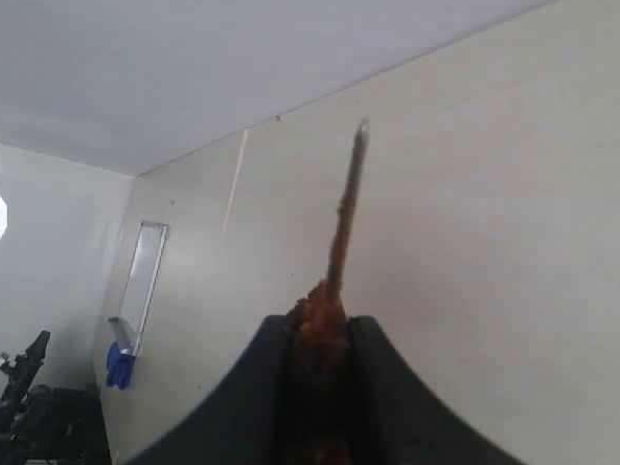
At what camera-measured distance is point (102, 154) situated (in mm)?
1391

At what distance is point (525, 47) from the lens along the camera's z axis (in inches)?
12.56

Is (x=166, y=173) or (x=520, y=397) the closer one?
(x=520, y=397)

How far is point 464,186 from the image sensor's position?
0.34m

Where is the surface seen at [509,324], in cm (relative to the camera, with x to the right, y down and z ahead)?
(10.9, 5.0, 28.2)

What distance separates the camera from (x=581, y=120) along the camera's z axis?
27.0cm

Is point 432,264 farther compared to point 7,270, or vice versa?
point 7,270

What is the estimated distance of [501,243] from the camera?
0.986 ft

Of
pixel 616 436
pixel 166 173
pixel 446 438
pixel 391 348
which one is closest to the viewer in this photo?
pixel 446 438

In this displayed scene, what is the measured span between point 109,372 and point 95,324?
633 millimetres

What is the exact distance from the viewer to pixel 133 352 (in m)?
1.14

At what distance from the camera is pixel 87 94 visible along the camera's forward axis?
0.78m

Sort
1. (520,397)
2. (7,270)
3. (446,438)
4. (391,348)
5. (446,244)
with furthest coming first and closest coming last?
(7,270) > (446,244) > (520,397) > (391,348) > (446,438)

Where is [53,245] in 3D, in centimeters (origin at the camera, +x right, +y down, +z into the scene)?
(-79.5, 3.9, 163.1)

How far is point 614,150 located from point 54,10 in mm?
472

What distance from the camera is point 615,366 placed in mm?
228

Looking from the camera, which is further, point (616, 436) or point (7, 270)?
point (7, 270)

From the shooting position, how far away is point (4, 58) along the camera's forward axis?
0.67 metres

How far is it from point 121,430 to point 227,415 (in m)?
1.13

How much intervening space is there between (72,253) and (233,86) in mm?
1282

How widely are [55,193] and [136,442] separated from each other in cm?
95.4

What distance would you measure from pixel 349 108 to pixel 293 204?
12.9 cm

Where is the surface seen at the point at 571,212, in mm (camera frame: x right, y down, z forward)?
(134, -11, 264)
